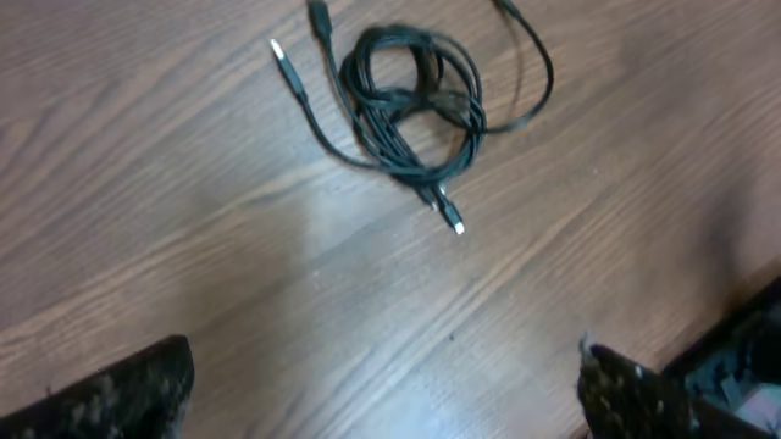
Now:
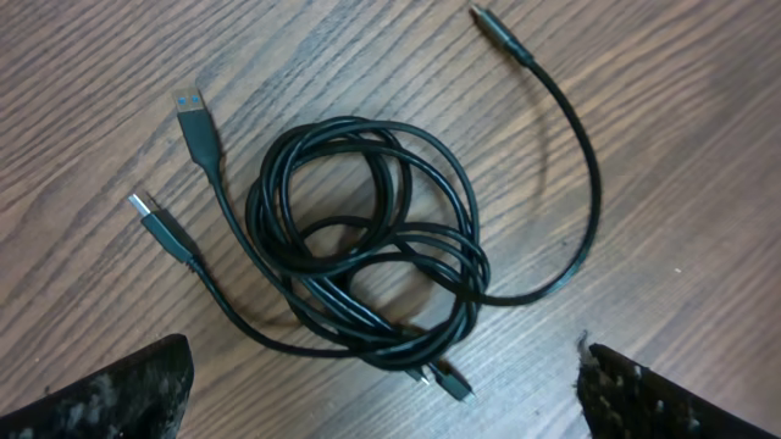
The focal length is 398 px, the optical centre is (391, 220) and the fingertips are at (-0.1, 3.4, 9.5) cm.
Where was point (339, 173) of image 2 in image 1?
[396, 62]
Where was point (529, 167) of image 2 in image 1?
[510, 84]
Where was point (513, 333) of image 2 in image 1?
[492, 191]
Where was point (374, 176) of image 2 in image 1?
[417, 65]
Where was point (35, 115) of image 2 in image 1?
out of view
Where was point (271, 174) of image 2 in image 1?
[363, 46]
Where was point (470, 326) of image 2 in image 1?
[471, 159]
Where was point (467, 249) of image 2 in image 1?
[474, 106]
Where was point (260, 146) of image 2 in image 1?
[352, 35]
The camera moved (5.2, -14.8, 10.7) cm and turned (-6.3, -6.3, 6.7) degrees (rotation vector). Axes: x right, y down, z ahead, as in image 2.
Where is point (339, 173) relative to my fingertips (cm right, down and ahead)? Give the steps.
In image 1: (396, 62)
Lens distortion: small
Without the rotation = (396, 62) rotated by (6.3, 6.3, -6.7) degrees = (419, 6)
Parallax in y = 6 - 173 = -167 px
Pixels from centre = 6 - 220 = -214 px
Depth = (focal length * move down - pixels from centre * move ahead) / parallax = (398 * (-14.8) - (-214) * 10.7) / (-167) = (-5890.4 - (-2289.8)) / (-167) = -3600.6 / (-167) = 21.6 cm
Right of the camera = (x - centre x) * depth / focal length = (339 - 391) * 21.6 / 398 = -2.8 cm
Down from the camera = (y - centre y) * depth / focal length = (173 - 220) * 21.6 / 398 = -2.6 cm
From the fingertips = (right, down, depth) - fingertips = (-2.8, -2.6, 21.6) - (-0.1, 3.4, 9.5) = (-2.7, -6.0, 12.1) cm
Between the fingers? no
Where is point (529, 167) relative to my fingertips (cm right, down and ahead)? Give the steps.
In image 1: (510, 84)
Lens distortion: small
Without the rotation = (510, 84) rotated by (6.3, 6.3, -6.7) degrees = (545, 9)
Parallax in y = 9 - 167 = -158 px
Pixels from centre = 9 - 220 = -211 px
Depth = (focal length * move down - pixels from centre * move ahead) / parallax = (398 * (-14.8) - (-211) * 10.7) / (-158) = (-5890.4 - (-2257.7)) / (-158) = -3632.7 / (-158) = 23.0 cm
Right of the camera = (x - centre x) * depth / focal length = (529 - 391) * 23.0 / 398 = 8.0 cm
Down from the camera = (y - centre y) * depth / focal length = (167 - 220) * 23.0 / 398 = -3.1 cm
From the fingertips = (right, down, depth) - fingertips = (8.0, -3.1, 23.0) - (-0.1, 3.4, 9.5) = (8.1, -6.5, 13.5) cm
Between the fingers? no
